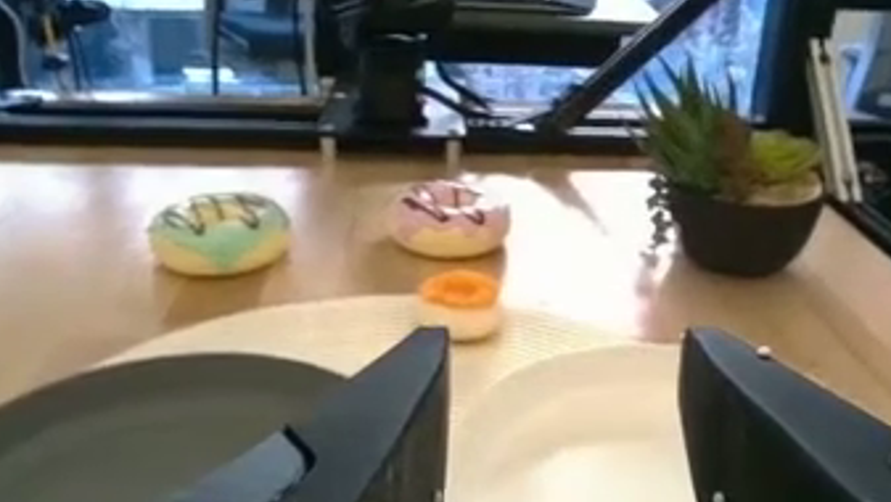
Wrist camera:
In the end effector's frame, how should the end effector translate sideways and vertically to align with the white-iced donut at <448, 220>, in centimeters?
left 4.2 and down 13.9

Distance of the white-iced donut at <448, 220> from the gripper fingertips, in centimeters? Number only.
44.7

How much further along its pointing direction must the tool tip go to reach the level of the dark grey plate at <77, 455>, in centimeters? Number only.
19.8

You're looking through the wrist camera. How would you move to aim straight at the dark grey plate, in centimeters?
left 18.2 and down 15.8

